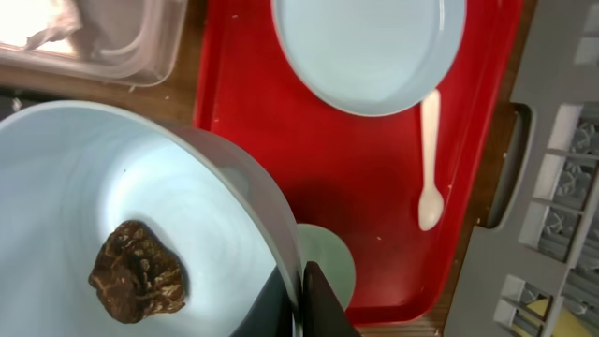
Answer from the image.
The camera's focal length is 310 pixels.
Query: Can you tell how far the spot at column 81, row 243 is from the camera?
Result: 4.8 inches
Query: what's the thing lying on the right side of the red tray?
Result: a small white spoon
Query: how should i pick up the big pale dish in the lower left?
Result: grip the rim and keep it level
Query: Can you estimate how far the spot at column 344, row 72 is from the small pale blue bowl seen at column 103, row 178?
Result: 8.6 inches
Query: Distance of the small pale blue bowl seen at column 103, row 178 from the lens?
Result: 4.7 inches
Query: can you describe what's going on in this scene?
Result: a red tray sits on a wooden surface with pale dishes and a small utensil on it. a big pale round dish with a dark brown lump fills the lower left, close to the camera. there's a clear plastic container at the top left and a grey rack or basket with slots along the right.
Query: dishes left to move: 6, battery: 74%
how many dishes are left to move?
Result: 6 dishes
